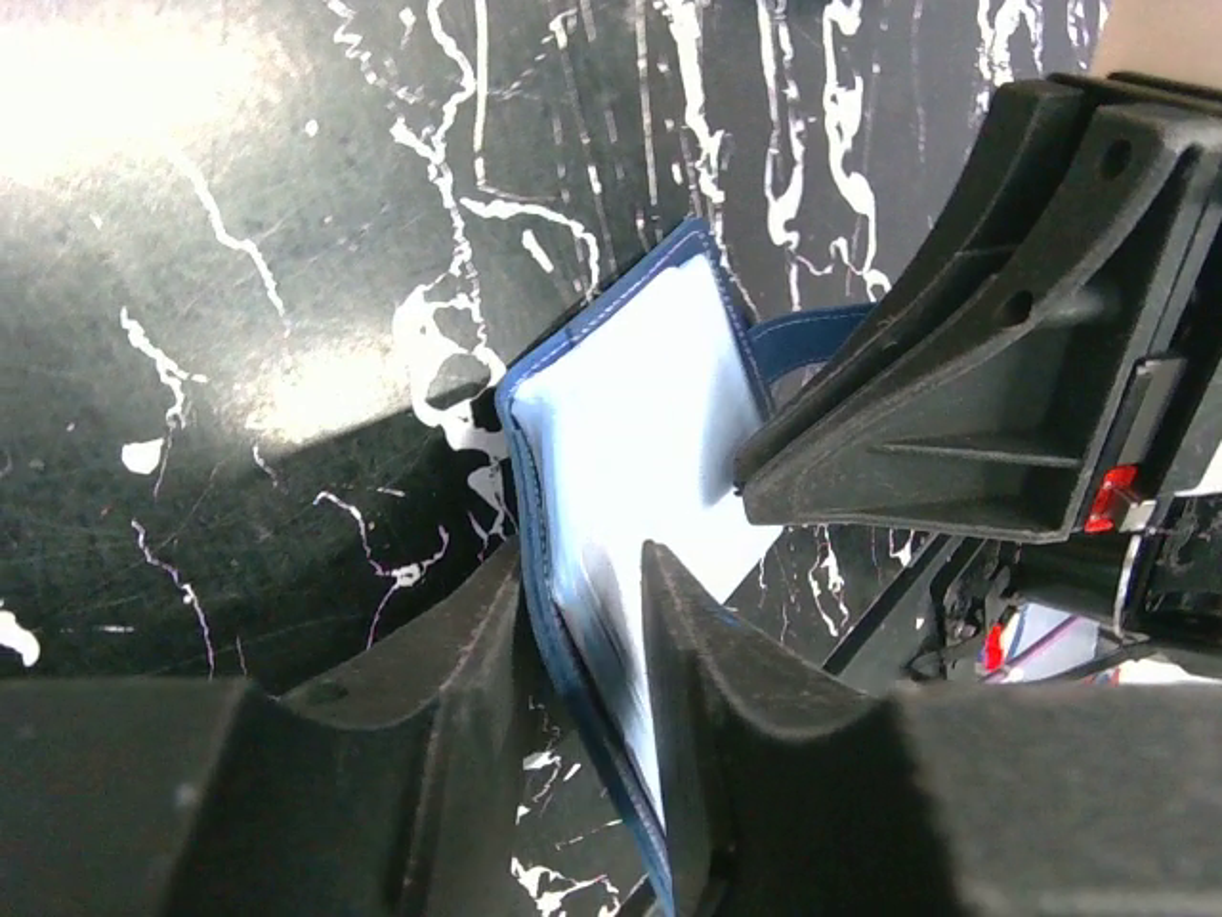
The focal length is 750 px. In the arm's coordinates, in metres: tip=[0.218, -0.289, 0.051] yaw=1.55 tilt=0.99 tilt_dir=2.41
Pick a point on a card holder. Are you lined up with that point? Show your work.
Card holder: pixel (631, 411)
Spot straight below the gripper: (482, 522)
Offset right in the picture ≈ 0.042 m
Offset up in the picture ≈ 0.024 m
Picture right, in the arm's axes = (cos(yaw), sin(yaw)) = (cos(1.55), sin(1.55)) = (0.021, 1.000)
Picture up, in the arm's axes = (-sin(yaw), cos(yaw)) = (-1.000, 0.021)
Move = offset right · picture right + offset up · picture up = 0.042 · (0.021, 1.000) + 0.024 · (-1.000, 0.021) = (-0.023, 0.043) m
New position = tip + move = (0.218, -0.289) + (-0.023, 0.043) = (0.195, -0.246) m
Length of the move = √((-0.023)² + 0.043²) = 0.049 m
Lined up (within 0.02 m)? 0.049 ≥ 0.02, so no
